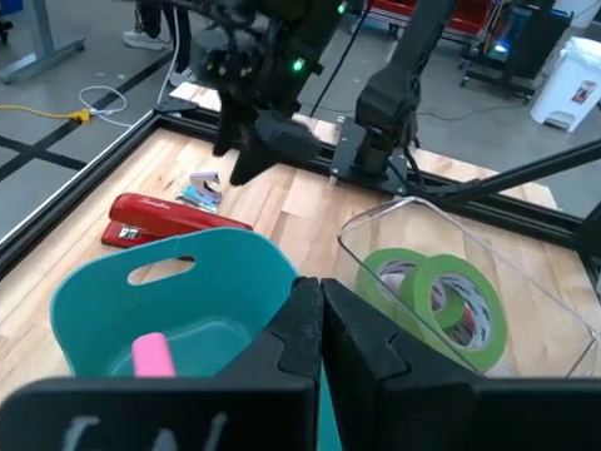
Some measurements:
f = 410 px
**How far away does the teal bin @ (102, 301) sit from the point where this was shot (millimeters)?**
It's 330 millimeters away.

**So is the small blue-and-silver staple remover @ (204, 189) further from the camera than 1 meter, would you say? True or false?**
false

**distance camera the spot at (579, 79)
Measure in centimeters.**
315.9 centimeters.

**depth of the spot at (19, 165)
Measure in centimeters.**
Estimated at 176.7 centimeters.

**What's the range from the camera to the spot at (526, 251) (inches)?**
25.2 inches, roughly.

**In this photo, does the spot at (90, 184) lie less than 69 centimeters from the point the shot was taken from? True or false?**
true

